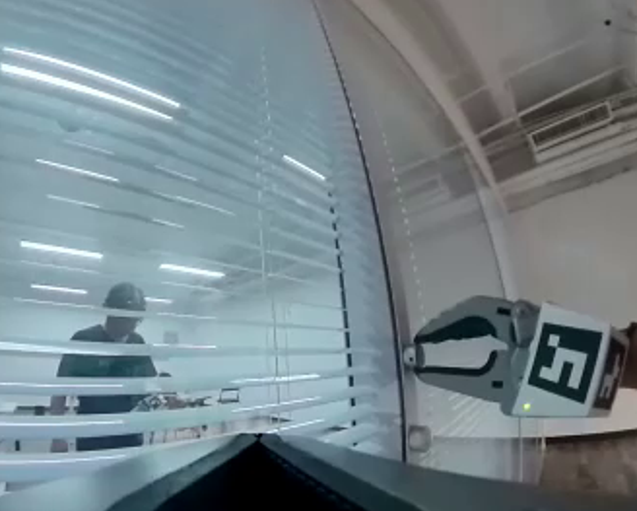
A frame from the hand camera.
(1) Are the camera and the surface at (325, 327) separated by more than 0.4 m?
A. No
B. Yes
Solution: A
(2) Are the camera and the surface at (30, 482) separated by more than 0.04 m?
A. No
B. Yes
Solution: B
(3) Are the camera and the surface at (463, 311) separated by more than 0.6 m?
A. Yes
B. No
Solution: B
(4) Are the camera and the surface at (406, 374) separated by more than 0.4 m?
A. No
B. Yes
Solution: A
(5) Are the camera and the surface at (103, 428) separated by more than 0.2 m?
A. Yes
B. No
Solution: B
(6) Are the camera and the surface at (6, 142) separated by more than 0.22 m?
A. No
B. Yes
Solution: A
